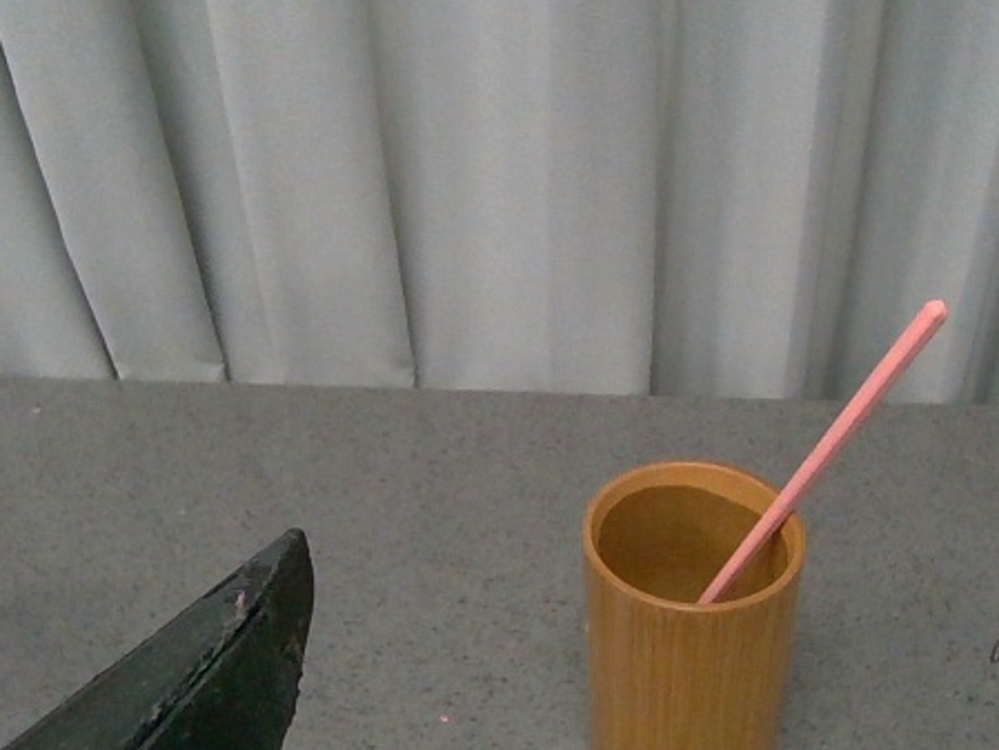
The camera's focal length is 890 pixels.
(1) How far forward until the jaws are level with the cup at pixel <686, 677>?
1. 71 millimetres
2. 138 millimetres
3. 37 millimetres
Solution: 2. 138 millimetres
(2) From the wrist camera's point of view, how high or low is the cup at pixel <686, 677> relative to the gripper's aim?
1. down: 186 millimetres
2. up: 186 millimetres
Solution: 1. down: 186 millimetres
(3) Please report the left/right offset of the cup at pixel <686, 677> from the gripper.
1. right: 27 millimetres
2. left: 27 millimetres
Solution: 1. right: 27 millimetres
